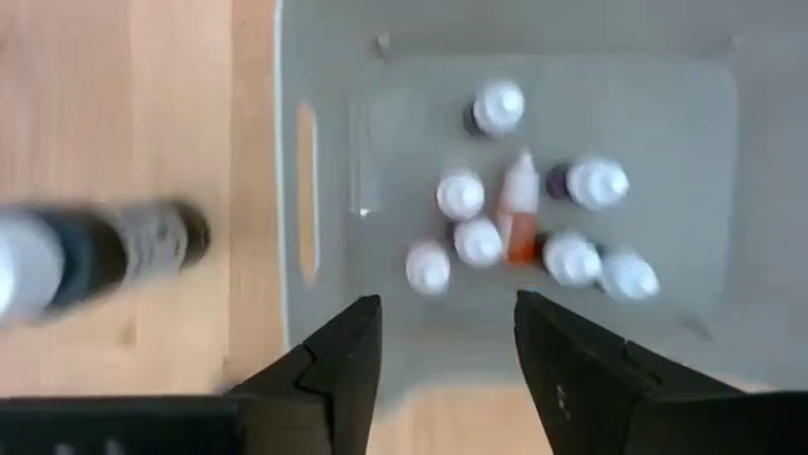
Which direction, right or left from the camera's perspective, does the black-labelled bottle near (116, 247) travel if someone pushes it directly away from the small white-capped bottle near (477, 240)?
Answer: left
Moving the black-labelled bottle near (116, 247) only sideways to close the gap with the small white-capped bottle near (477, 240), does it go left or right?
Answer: right
